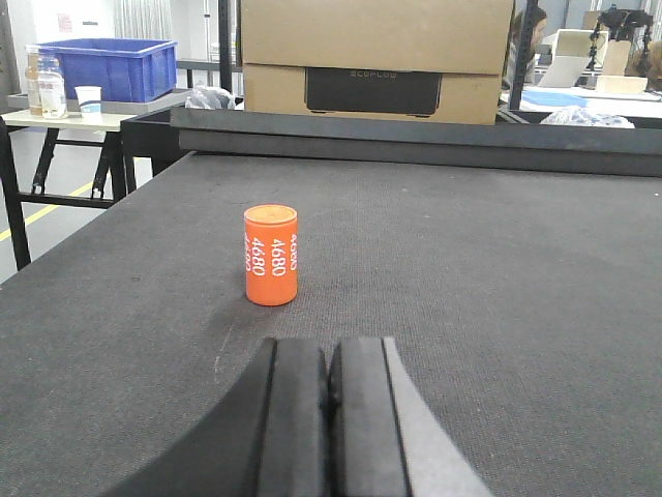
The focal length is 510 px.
**In this picture, how far from the camera is the blue crate @ (109, 67)?
(A) 87.4 cm (B) 150.6 cm**
B

**Can you tell if the point at (312, 147) is more than 50 cm away from the camera?
(A) Yes (B) No**
A

**Tell me how far into the scene the point at (214, 226) sits, measured from the camera.
(A) 35.6 cm (B) 62.9 cm**
B

**Between the blue crate @ (109, 67) and the point at (209, 316), what's the distance?
(A) 131.0 cm (B) 68.4 cm**
A

**what is distance of the point at (356, 240) to the camera
(A) 42.7 cm (B) 60.0 cm**
B

**Estimate how far from the lens the point at (458, 332) is.
(A) 29.2 cm (B) 42.4 cm**
B

